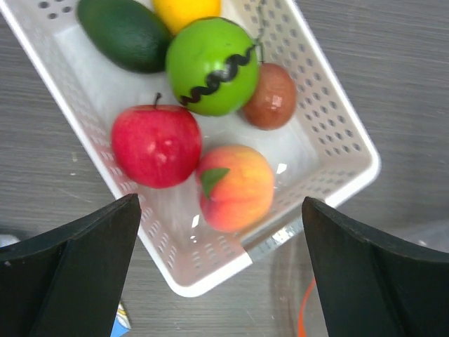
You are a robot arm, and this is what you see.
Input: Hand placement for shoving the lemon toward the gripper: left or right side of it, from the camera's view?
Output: left
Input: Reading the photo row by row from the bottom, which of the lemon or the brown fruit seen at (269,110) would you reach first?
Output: the brown fruit
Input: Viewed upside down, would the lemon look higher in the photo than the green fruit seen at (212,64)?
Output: no
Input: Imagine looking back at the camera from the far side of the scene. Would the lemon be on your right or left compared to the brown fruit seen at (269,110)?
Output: right
